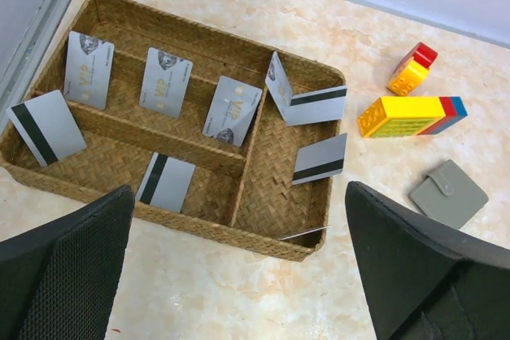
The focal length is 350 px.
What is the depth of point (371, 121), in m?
0.496
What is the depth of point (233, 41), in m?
0.476
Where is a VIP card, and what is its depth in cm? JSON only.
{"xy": [237, 95], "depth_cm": 43.0}
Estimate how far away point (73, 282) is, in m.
0.094
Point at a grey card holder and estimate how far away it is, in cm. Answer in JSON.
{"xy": [447, 197], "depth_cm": 48.7}
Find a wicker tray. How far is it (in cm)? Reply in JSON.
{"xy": [265, 214], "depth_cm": 43.6}
